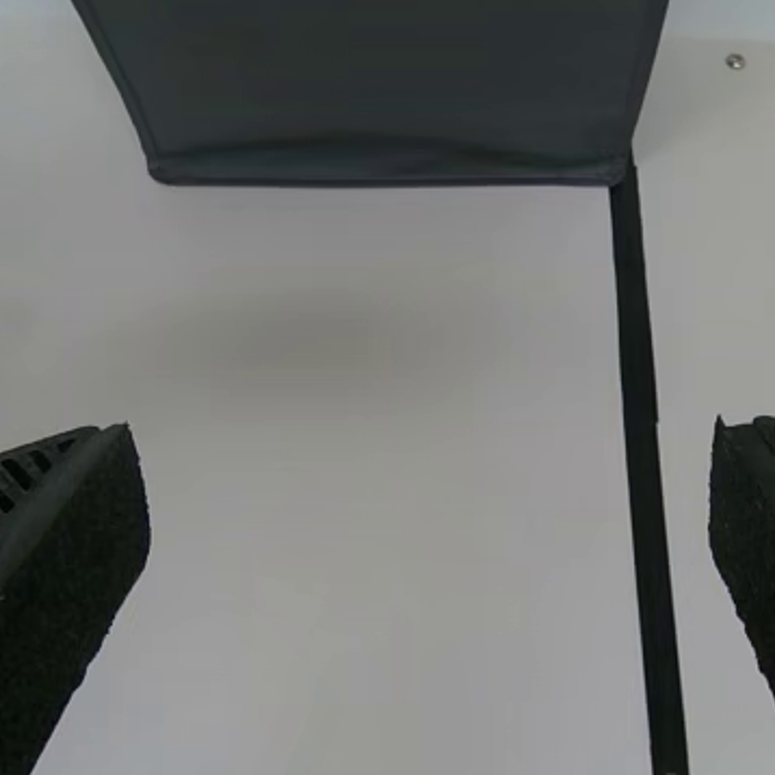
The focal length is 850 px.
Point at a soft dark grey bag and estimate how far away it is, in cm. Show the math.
Location: (382, 68)
Edge pixels: (87, 29), (661, 29)
Size in pixels = 661 - 87 = 574 px
True size ≈ 29.1 cm
Depth = focal length × true size / size in pixels = 850 × 29.1 / 574 = 43.1 cm
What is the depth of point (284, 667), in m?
0.409
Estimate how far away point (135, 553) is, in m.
0.113
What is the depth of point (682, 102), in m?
0.572
